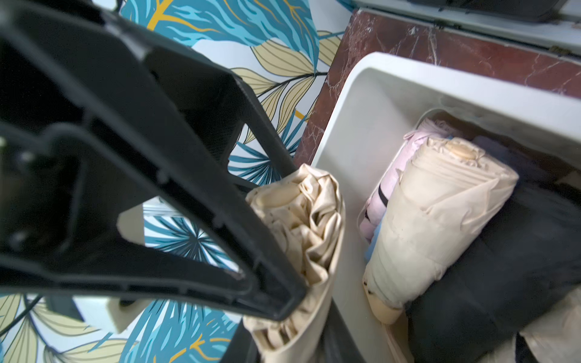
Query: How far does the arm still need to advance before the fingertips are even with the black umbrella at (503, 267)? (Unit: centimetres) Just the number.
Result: 2.5
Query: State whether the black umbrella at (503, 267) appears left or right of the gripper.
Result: right
